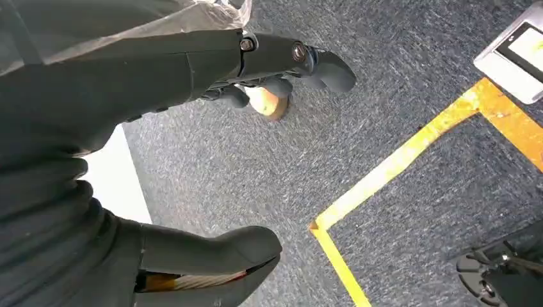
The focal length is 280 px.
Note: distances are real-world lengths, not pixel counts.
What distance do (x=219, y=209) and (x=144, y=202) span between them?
0.72m

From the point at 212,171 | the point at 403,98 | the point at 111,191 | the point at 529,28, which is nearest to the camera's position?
the point at 529,28

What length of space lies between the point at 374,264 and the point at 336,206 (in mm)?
157

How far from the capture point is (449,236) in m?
0.52

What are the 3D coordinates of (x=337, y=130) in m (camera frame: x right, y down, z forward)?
(0.151, -0.060, 0.678)

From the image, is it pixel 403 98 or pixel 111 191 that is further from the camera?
pixel 111 191

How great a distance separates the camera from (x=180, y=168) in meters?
1.22

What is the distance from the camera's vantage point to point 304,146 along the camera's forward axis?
2.462ft

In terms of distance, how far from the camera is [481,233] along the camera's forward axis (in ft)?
1.60

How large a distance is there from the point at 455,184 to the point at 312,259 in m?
0.41

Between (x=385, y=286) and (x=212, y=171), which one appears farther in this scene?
(x=212, y=171)

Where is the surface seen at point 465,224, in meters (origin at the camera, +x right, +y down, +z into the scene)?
(0.350, 0.130, 0.503)

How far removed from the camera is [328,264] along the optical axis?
720 millimetres

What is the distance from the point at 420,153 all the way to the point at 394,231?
17.9 cm

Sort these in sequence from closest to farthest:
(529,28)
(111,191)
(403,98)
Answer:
(529,28), (403,98), (111,191)

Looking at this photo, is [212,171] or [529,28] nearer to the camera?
[529,28]

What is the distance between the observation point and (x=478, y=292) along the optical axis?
47.9 cm

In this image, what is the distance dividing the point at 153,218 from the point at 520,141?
149.6cm

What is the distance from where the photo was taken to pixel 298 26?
0.75 m

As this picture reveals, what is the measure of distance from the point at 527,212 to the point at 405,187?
0.19 meters

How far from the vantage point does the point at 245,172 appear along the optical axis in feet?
3.03

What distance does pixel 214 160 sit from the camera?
1038 mm

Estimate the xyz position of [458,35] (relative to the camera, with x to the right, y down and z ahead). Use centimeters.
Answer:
(33.5, -22.0, 49.8)
